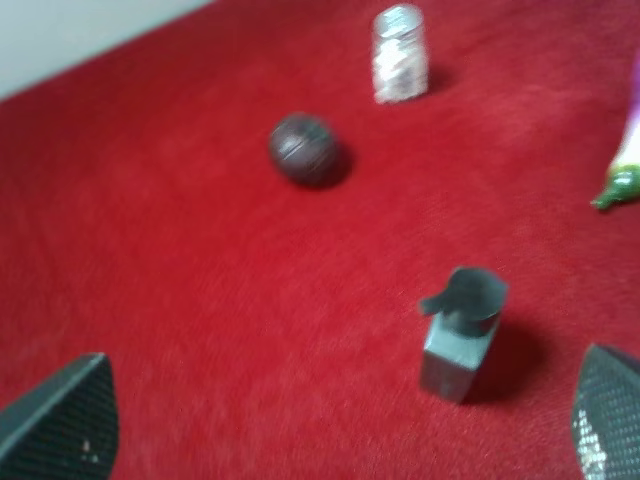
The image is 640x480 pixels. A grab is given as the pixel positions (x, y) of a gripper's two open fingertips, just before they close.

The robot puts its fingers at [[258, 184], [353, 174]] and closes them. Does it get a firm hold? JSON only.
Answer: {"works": false, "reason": "slips"}

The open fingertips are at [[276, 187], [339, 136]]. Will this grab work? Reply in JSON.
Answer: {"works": true}

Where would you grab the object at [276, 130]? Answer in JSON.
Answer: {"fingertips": [[260, 165], [349, 146]]}

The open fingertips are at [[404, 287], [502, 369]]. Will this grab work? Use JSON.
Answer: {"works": true}

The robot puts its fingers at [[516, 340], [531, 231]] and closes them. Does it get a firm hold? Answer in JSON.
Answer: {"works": false, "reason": "slips"}

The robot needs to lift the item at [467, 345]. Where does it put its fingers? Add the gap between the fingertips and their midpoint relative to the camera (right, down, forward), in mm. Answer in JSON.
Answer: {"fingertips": [[404, 303], [511, 339]], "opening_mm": 64, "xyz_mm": [77, 46, 358]}

